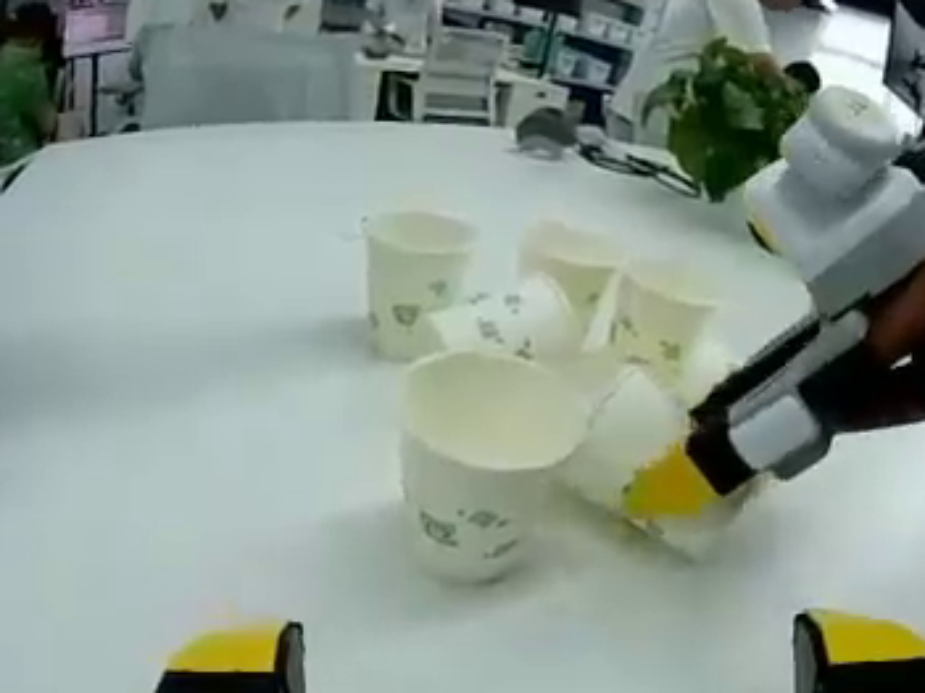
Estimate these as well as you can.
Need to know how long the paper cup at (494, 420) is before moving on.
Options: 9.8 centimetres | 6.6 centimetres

9.8 centimetres

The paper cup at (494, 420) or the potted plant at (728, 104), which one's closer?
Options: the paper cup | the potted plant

the paper cup

